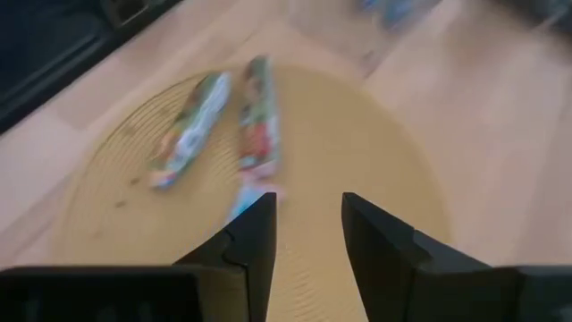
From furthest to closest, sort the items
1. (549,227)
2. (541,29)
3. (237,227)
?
(541,29), (549,227), (237,227)

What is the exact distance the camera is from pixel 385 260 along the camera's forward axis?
74 millimetres

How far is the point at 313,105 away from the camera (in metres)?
0.328

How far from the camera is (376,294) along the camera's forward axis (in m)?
0.081

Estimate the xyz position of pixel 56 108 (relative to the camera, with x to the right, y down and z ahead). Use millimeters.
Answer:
(-223, -50, 280)

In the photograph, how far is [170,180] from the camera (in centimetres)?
26.2

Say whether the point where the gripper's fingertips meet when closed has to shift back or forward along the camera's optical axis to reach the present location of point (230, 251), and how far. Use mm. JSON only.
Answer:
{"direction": "back", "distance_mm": 46}

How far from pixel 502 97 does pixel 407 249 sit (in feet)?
1.403

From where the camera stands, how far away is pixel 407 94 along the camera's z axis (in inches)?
14.13

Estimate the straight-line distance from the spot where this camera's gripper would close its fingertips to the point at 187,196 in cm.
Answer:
19.1

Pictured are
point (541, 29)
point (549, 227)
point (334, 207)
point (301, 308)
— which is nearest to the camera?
point (301, 308)

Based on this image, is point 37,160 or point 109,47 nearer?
point 37,160

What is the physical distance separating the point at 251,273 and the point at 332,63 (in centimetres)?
33.1

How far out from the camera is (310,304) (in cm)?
25.6

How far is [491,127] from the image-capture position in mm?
364

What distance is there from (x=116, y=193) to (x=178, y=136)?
7.7cm

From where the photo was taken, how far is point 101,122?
28.1 centimetres

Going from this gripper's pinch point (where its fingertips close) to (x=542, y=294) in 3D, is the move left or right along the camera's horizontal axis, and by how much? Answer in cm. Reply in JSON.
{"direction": "right", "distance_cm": 2.0}

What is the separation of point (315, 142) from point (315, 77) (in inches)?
3.36

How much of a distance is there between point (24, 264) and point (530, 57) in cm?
64.7

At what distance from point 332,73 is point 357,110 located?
56 mm

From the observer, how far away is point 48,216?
24.6 centimetres

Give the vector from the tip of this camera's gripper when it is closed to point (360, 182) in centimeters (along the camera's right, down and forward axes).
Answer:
(6.9, 0.6, 19.5)

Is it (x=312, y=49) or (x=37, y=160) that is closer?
(x=37, y=160)

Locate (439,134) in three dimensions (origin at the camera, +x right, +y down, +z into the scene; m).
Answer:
(0.185, -0.030, 0.346)

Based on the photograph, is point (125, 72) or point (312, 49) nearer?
point (125, 72)

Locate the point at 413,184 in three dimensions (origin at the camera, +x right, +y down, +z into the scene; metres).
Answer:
(0.140, 0.027, 0.315)
